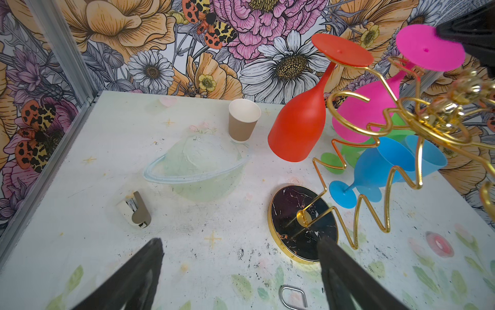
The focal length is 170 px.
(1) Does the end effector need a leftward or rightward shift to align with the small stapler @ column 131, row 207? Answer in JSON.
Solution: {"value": "left"}
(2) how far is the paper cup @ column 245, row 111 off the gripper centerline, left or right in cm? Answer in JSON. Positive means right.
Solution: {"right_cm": 1.6}
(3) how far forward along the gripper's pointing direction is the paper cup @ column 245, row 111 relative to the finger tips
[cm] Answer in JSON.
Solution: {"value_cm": 40.4}
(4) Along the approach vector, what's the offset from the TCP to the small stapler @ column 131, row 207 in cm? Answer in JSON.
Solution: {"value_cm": 18.8}
